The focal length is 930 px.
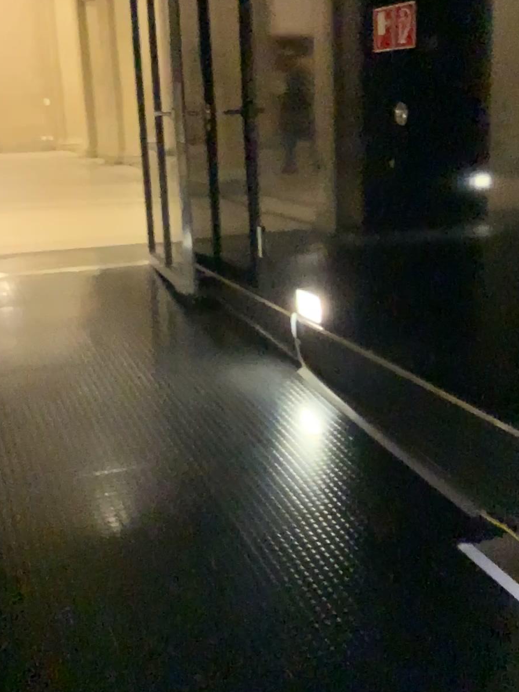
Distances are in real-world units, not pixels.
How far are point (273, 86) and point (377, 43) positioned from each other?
49.8 inches

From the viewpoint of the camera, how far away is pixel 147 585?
2708 mm

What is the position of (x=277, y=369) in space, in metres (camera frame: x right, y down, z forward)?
(0.09, 0.11, 4.52)

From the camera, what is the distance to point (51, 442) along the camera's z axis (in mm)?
3675

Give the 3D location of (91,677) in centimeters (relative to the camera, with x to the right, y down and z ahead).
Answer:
(-42, 82, 232)

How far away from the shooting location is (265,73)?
15.3 ft

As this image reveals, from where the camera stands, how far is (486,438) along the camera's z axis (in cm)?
310

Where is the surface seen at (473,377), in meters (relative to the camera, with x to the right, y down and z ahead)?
(0.75, 0.11, 3.21)

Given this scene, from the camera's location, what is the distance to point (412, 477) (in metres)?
3.36

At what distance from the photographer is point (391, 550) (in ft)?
9.40

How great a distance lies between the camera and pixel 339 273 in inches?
163

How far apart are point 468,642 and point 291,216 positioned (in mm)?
2735

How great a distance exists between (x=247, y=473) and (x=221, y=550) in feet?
1.88

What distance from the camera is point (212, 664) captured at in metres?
2.36

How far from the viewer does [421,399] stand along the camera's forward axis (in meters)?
3.46
